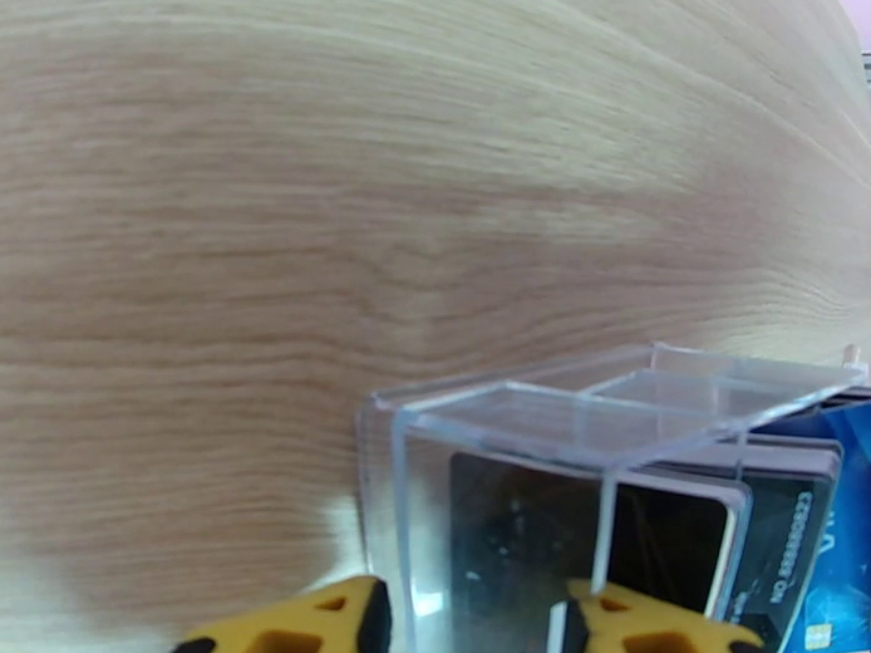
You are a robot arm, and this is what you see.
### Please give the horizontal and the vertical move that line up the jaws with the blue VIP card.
Right by 10.4 centimeters / down by 0.8 centimeters.

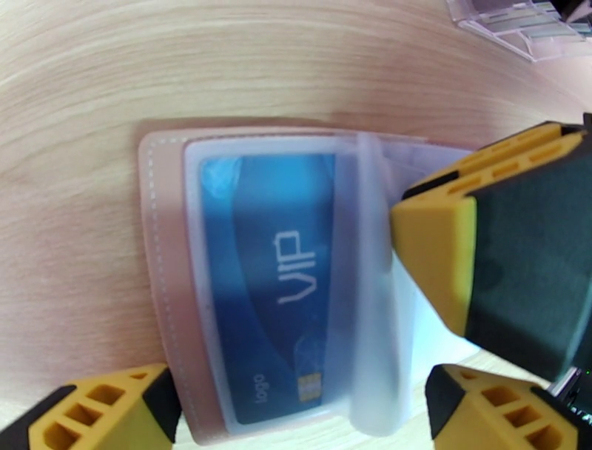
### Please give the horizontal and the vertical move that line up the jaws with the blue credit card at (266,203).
Left by 1.1 centimeters / up by 5.0 centimeters.

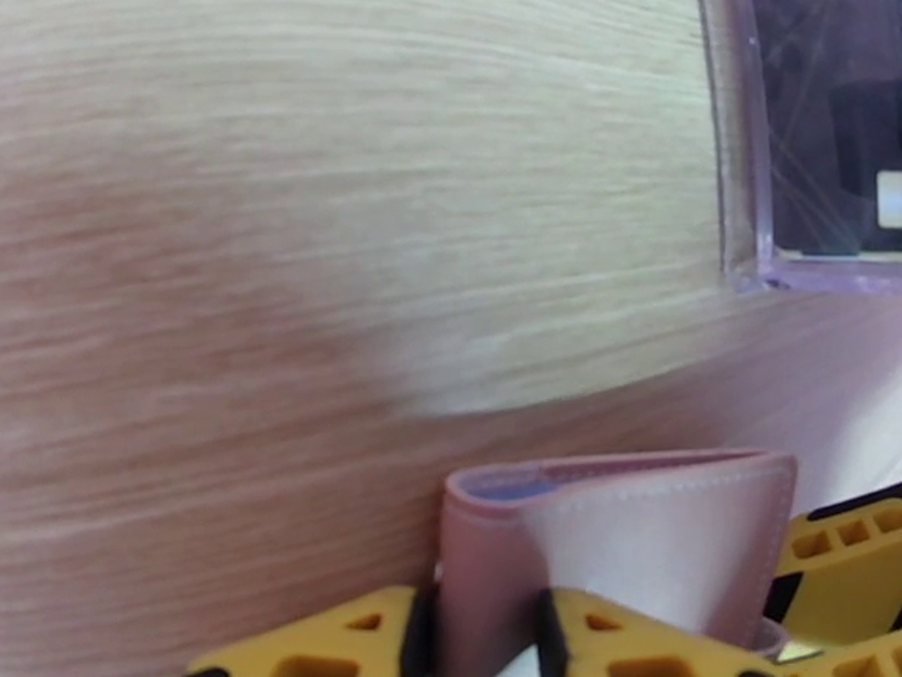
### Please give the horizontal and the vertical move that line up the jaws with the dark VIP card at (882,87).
Right by 8.1 centimeters / up by 7.9 centimeters.

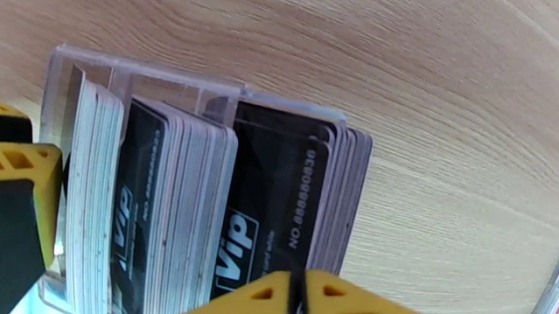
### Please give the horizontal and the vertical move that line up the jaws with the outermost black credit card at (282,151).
Left by 0.5 centimeters / up by 2.7 centimeters.

